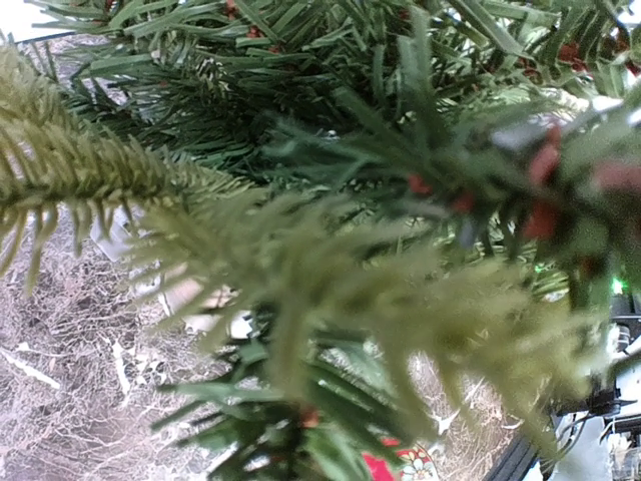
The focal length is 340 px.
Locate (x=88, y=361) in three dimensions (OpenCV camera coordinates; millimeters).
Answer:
(-168, 90, 210)

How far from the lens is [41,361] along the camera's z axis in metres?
0.191

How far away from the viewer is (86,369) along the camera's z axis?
0.679 ft

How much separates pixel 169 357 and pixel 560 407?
58.7 centimetres

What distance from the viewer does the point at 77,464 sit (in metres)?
0.174

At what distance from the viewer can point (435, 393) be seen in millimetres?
337

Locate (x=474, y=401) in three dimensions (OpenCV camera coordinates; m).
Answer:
(0.201, 0.198, 0.362)

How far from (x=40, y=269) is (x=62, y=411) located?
11.1 centimetres

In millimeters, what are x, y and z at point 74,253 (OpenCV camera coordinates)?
(-192, 9, 232)

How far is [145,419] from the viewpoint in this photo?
0.214m

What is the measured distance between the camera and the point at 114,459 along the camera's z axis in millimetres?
190

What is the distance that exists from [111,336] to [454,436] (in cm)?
36.8

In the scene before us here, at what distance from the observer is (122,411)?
208 millimetres

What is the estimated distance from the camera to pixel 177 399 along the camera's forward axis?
232 millimetres

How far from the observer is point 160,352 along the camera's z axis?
240mm

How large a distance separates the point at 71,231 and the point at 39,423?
0.156m
